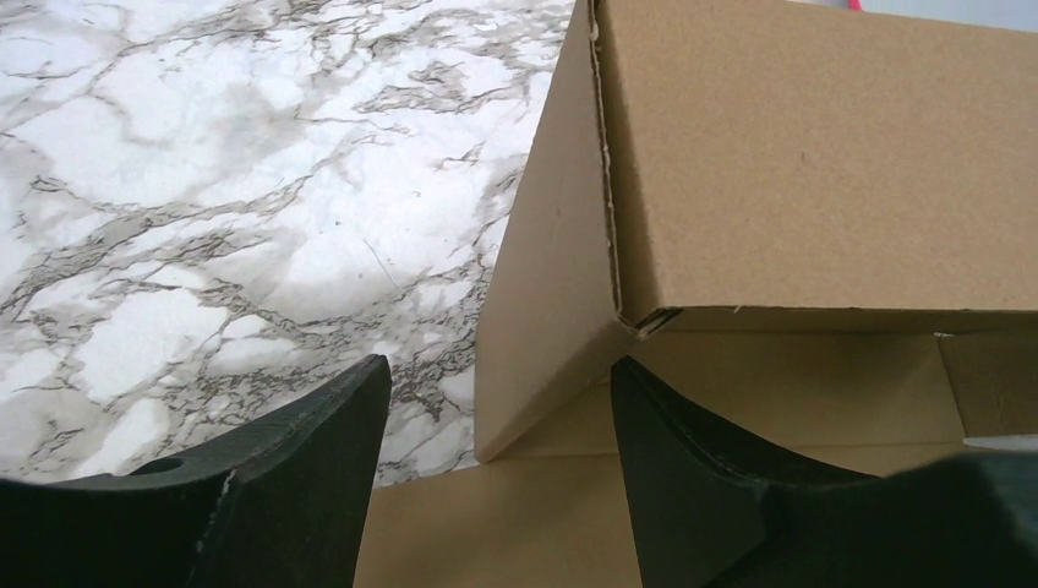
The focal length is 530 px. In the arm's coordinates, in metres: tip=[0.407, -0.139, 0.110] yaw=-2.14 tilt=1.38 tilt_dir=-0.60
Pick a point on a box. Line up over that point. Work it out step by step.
Box: pixel (772, 223)
Going straight down, the gripper lands at: (498, 367)
Gap right in the picture ≈ 0.024 m
Gap up in the picture ≈ -0.013 m, ignoring height (the point only appears above the landing spot because of the viewpoint)
Picture right, in the arm's axes = (cos(yaw), sin(yaw)) = (cos(-2.14), sin(-2.14)) = (-0.539, -0.842)
Picture up, in the arm's axes = (-sin(yaw), cos(yaw)) = (0.842, -0.539)
Move = gap right × picture right + gap up × picture up = 0.024 × (-0.539, -0.842) + (-0.013) × (0.842, -0.539) = (-0.024, -0.013) m
Goal = tip + move = (0.407, -0.139) + (-0.024, -0.013) = (0.383, -0.152) m
Distance to move = √((-0.024)² + (-0.013)²) = 0.027 m
Lined up before moving (within 0.02 m)? 0.027 ≥ 0.02, so no
